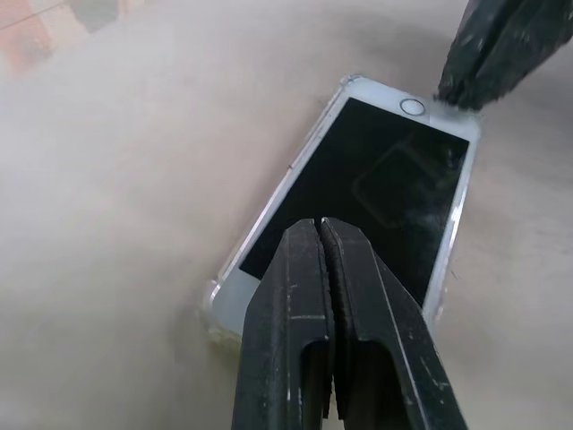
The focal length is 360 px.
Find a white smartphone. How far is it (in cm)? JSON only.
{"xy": [397, 187], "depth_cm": 13.1}
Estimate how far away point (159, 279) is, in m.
0.11
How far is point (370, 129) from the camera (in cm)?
14.4
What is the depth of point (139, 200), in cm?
12.9
